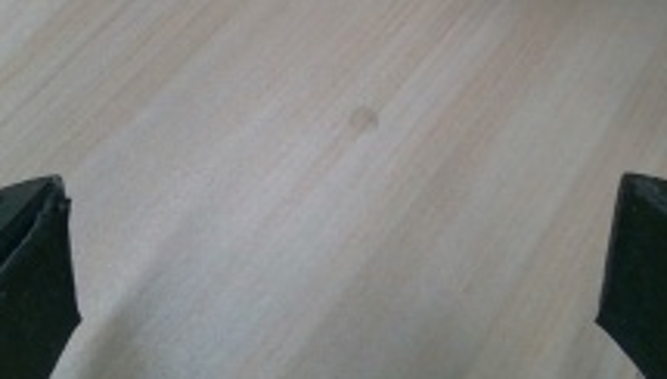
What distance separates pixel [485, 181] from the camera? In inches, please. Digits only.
5.7
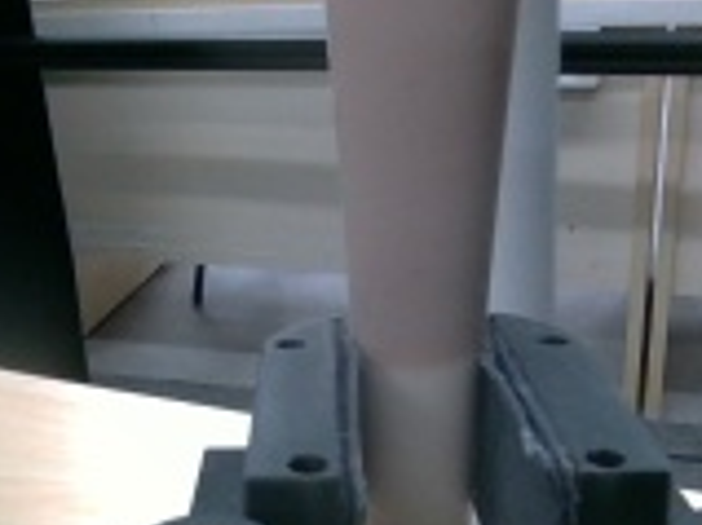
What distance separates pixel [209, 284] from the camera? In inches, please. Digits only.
94.5
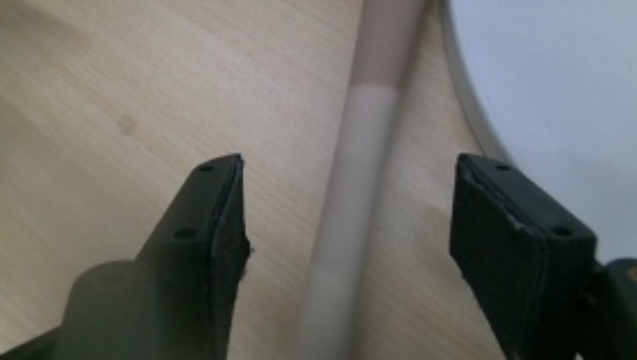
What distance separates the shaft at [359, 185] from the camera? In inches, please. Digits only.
5.2
